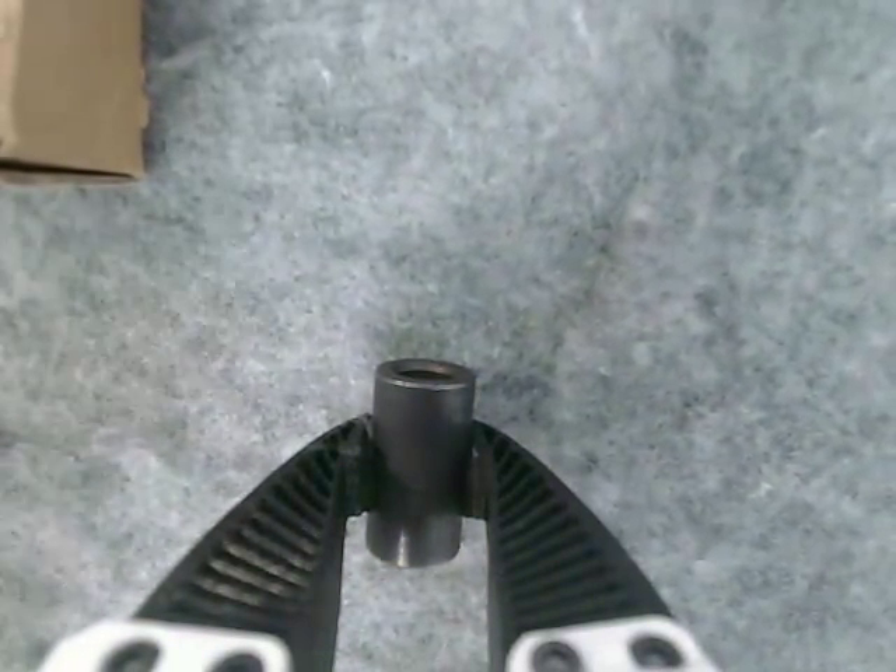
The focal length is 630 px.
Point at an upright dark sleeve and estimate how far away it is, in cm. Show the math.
Pixel: (419, 405)
Edges: (417, 566), (425, 358)
Span in the image = √((425 - 417)² + (566 - 358)²) = 208 px
Physical span ≈ 3.9 cm
Depth = focal length · physical span / span in the image = 630 · 3.9 / 208 = 11.8 cm
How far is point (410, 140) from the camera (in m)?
0.12
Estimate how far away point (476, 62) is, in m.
0.12
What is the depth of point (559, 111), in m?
0.12
